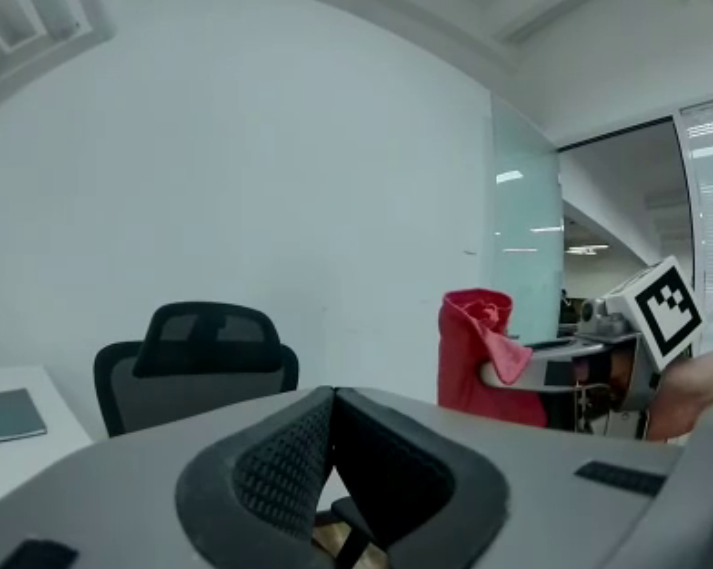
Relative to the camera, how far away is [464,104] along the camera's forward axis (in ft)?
4.468

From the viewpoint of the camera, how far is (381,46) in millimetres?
1103

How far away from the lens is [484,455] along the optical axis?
6.4cm

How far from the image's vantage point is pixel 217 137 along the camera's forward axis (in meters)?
0.821

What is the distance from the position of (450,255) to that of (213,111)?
120.8 cm

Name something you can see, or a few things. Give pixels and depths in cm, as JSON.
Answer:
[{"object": "chair", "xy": [195, 360], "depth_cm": 57.2}]

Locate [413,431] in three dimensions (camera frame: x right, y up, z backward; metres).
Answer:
(0.018, -0.044, -0.078)

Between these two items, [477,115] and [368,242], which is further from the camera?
[477,115]

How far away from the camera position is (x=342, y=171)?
104.6 centimetres

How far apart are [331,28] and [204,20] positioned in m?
0.594

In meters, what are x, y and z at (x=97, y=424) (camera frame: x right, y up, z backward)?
(-0.871, -0.517, -0.669)

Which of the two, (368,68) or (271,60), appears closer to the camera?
(271,60)

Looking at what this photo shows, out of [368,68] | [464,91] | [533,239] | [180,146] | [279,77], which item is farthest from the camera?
[533,239]

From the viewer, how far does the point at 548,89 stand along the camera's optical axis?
1.629 metres

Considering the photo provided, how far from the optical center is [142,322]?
0.754m

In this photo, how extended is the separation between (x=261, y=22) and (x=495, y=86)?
61.71 inches

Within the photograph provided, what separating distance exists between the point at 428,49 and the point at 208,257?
1625 mm

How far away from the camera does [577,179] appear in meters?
2.237
